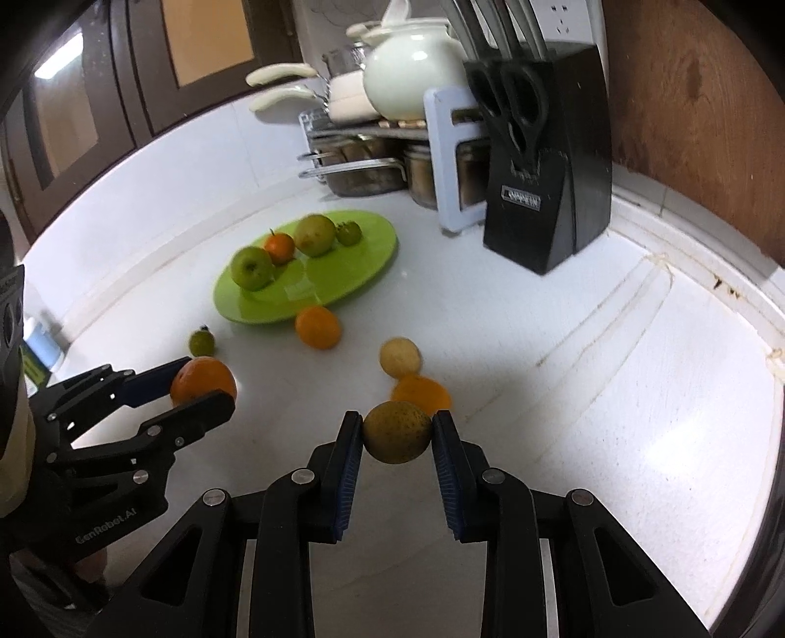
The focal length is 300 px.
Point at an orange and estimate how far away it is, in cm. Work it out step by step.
Pixel: (317, 326)
Endpoints: (318, 306), (318, 348)
Span in pixels = 348 - 306 = 42 px
True span ≈ 3.3 cm
Distance = focal length × true span / span in pixels = 300 × 3.3 / 42 = 23.6 cm
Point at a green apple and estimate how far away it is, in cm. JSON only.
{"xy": [251, 269], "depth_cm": 29.1}
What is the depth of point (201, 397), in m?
0.126
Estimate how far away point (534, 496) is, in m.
0.071
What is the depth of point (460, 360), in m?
0.213
